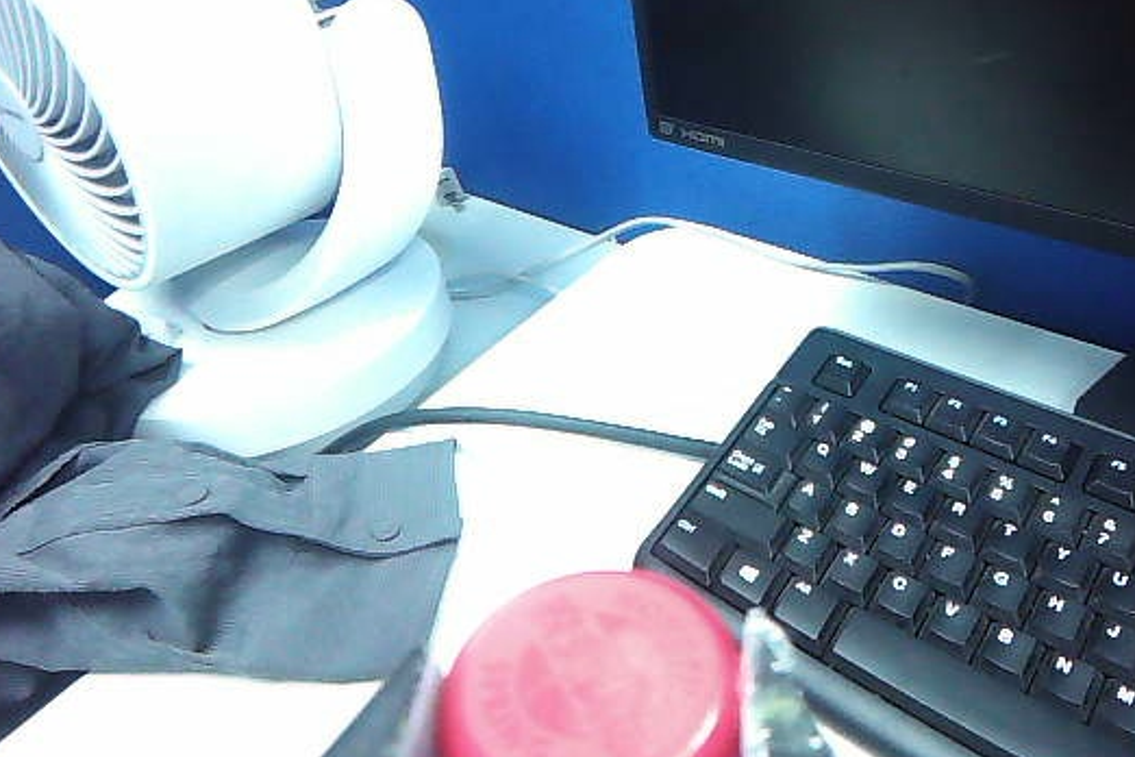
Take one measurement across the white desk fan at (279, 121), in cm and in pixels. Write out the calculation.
True span ≈ 21.3 cm
Endpoints: (18, 186), (436, 83)
Apparent span = √((436 - 18)² + (186 - 83)²) = 431 px
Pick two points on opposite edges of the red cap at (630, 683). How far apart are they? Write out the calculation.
True span ≈ 2.6 cm
Endpoints: (444, 683), (736, 683)
Apparent span = 736 - 444 = 292 px
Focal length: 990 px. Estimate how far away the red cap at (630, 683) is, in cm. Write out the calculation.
Depth = focal length · true span / apparent span = 990 · 2.6 / 292 = 8.8 cm
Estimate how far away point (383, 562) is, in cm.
39.6
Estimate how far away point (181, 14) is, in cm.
41.2
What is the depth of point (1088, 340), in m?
0.51
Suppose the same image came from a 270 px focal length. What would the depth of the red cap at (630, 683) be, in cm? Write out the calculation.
Depth = focal length · true span / apparent span = 270 · 2.6 / 292 = 2.4 cm
